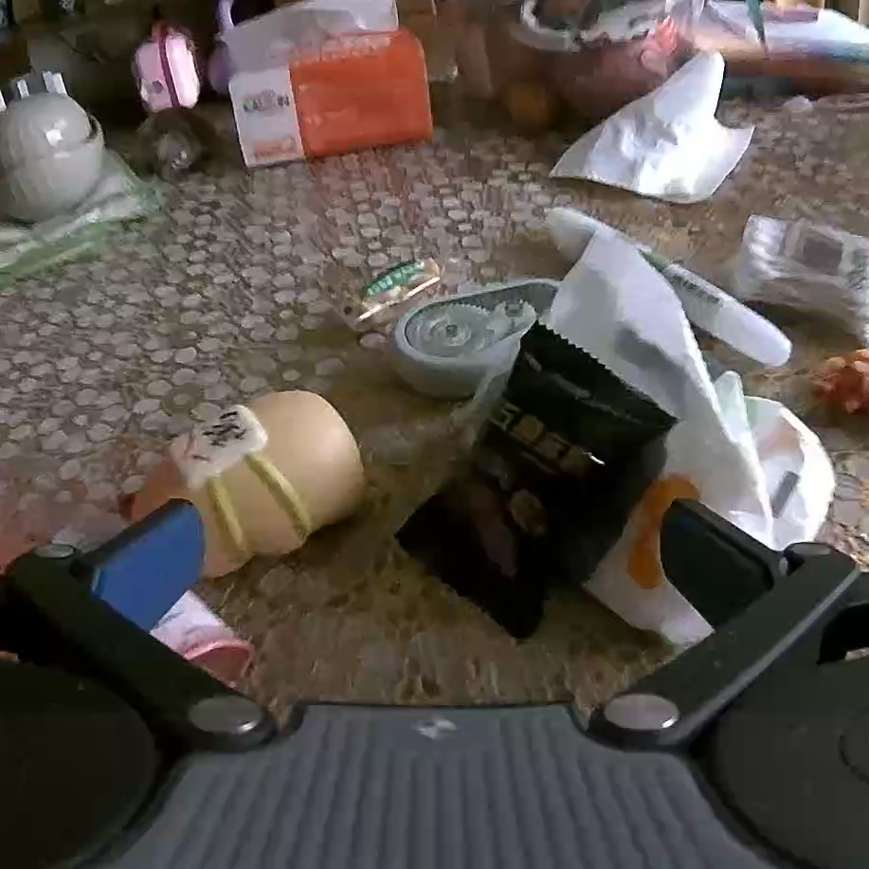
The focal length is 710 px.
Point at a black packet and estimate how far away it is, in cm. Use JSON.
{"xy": [559, 467], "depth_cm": 19.3}
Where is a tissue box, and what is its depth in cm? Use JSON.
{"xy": [353, 91], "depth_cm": 43.9}
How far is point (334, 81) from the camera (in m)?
0.43
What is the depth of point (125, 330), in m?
0.33
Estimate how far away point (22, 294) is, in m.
0.37
